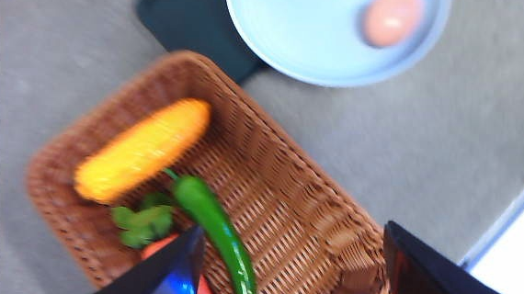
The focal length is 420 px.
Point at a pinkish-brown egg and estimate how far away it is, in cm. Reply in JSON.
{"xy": [394, 14], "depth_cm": 41.9}
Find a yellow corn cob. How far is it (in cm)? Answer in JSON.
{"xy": [143, 150], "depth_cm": 37.6}
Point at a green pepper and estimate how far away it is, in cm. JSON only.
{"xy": [197, 200], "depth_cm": 37.4}
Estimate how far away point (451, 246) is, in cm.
40.6
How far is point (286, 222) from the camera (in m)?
0.402
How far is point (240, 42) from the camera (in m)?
0.479
